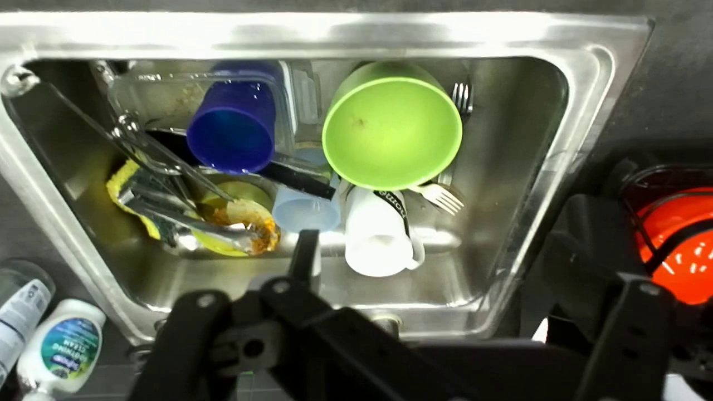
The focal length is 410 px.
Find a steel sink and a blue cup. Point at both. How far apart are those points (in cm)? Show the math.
Steel sink: pixel (389, 37), depth ≈ 30.2 cm
Blue cup: pixel (237, 123), depth ≈ 41.9 cm
Offset across the image ≈ 15.3 cm
Depth offset = 41.9 - 30.2 = 11.7 cm
Distance = √(offset across the image² + depth offset²) = √(15.3² + 11.7²) = 19.3 cm
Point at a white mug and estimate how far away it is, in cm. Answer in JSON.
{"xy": [379, 239], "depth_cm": 52.6}
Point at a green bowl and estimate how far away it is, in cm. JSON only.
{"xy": [392, 133], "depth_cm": 47.8}
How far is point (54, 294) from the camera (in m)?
0.531
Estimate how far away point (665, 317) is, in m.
0.101
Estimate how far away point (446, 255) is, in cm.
62.4
